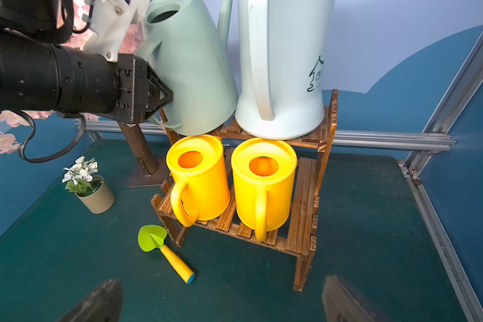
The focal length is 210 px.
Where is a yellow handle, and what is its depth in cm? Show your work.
Location: (184, 271)
Endpoints: (161, 246), (192, 280)
Size in pixels = √((192 − 161)² + (280 − 246)²) = 46 px
Actual size ≈ 10.6 cm
Distance from the camera = focal length × actual size ÷ size in pixels = 210 × 10.6 ÷ 46 = 48.4 cm
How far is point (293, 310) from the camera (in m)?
0.406
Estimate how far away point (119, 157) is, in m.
0.843
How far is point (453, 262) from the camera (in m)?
0.446
